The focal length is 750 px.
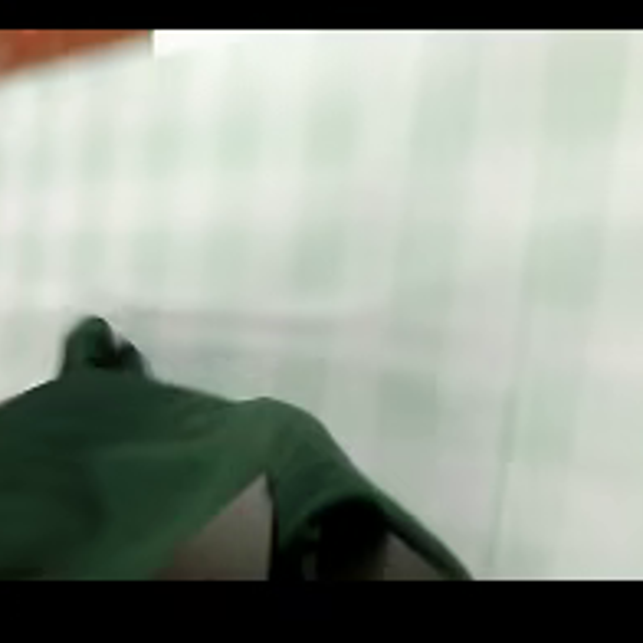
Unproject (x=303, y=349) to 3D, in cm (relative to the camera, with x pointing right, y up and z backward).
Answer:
(-1.1, -1.7, -46.5)

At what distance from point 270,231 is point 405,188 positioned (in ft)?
0.32

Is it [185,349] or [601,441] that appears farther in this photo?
[185,349]

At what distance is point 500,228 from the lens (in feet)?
1.31

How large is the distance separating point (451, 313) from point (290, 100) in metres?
0.17

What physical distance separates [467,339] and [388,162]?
11.3 centimetres

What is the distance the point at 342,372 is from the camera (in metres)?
0.45

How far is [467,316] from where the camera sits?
0.41 meters

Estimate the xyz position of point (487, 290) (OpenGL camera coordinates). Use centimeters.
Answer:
(8.7, 1.6, -40.3)

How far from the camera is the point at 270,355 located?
479 mm

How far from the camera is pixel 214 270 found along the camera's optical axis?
20.05 inches

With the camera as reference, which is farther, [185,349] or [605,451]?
[185,349]

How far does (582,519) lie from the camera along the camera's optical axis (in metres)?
0.38

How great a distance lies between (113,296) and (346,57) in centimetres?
24.7

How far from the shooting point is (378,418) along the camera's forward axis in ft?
1.43

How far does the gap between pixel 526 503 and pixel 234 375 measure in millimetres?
202

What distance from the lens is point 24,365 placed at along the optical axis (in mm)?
622

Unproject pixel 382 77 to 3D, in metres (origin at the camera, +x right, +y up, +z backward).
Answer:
(0.035, 0.141, -0.440)

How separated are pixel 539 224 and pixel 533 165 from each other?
3.1cm

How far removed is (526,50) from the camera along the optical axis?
0.39m
